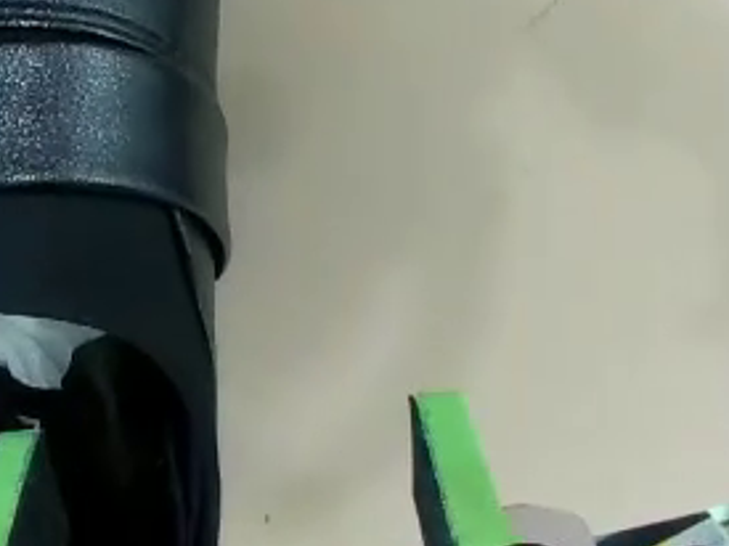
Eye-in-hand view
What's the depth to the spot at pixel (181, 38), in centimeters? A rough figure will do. It's 15 centimeters away.
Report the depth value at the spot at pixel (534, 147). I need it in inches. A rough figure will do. About 9 inches from the camera.
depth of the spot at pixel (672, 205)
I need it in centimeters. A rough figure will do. That's 26 centimeters.
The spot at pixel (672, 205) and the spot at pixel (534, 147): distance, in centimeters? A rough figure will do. Looks like 5 centimeters.
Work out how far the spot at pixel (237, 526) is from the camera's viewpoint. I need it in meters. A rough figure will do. About 0.27 meters from the camera.
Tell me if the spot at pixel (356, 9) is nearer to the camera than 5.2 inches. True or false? False.
